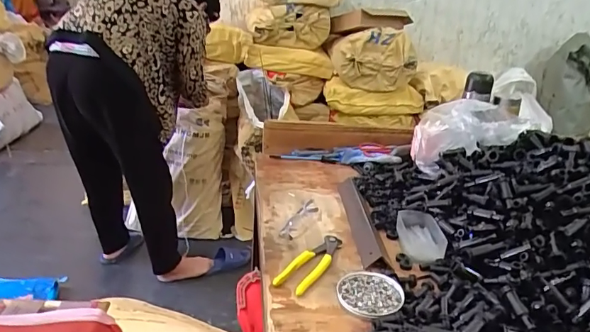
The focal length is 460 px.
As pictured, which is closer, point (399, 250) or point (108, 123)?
point (399, 250)

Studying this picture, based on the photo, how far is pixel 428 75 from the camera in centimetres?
204.3

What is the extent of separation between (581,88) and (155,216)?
6.856 feet

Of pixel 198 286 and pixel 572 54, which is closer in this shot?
pixel 198 286

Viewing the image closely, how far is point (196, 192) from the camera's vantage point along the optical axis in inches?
78.85

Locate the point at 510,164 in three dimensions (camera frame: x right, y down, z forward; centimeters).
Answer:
(39.2, -0.2, 84.1)

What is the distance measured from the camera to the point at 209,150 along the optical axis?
78.92 inches

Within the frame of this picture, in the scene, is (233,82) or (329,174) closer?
(329,174)

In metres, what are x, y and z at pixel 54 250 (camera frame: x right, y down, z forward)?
(-0.966, 0.338, 1.864)

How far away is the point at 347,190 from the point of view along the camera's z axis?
0.949m

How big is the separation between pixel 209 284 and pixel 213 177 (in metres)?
0.488

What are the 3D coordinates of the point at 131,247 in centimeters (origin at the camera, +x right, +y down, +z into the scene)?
(-70.8, 35.5, 200.6)

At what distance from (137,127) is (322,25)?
98.1 cm

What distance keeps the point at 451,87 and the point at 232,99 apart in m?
1.000

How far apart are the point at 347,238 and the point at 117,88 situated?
104.1cm

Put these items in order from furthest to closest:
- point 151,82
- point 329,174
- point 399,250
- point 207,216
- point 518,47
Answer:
point 518,47 → point 207,216 → point 151,82 → point 329,174 → point 399,250

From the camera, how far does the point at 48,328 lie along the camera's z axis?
90.0 cm

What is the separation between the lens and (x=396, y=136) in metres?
1.164

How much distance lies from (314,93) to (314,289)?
1.716 m

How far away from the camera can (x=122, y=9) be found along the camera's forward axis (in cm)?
143.8

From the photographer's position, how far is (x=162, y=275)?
178.3cm

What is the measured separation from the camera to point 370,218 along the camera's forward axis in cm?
85.1

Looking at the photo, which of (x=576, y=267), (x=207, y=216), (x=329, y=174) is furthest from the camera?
(x=207, y=216)
